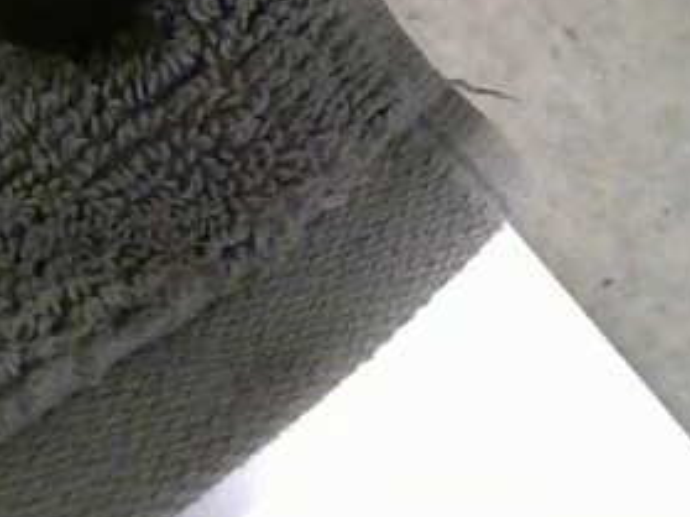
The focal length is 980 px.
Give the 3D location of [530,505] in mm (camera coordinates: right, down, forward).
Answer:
(69, 93, 395)

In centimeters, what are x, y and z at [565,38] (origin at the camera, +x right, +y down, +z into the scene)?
(10.8, -10.9, 48.9)

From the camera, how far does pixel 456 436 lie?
388 millimetres

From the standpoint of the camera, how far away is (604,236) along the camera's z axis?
1.647ft

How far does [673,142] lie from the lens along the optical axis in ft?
1.57

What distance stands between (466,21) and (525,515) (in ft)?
0.82

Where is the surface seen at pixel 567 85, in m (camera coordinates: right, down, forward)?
(0.109, -0.086, 0.493)

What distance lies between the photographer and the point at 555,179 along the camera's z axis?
50.7 cm

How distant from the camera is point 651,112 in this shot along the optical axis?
1.576 ft

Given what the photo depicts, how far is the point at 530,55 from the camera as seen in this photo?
1.632ft

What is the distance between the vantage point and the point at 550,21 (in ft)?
1.61

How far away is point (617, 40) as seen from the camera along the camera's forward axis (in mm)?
479

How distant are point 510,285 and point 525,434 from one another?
8.2 centimetres

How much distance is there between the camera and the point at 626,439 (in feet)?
1.53
